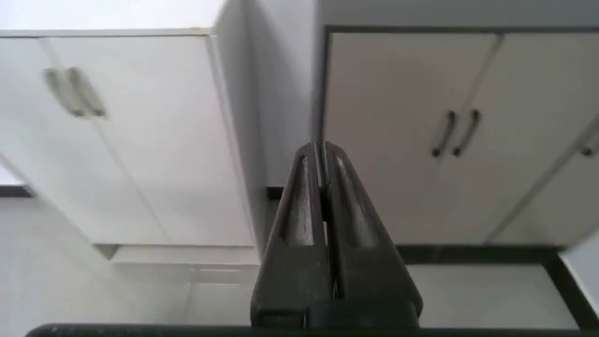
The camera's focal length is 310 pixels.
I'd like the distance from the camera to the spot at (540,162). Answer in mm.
The depth is 826 mm.
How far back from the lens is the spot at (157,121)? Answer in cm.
68.6 cm, roughly.
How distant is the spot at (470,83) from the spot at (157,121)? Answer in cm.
The distance is about 67.0 cm.
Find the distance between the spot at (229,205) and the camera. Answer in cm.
Roughly 95.3 cm from the viewpoint.
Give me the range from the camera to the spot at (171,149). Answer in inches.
Its depth is about 29.9 in.
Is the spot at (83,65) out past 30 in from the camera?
no
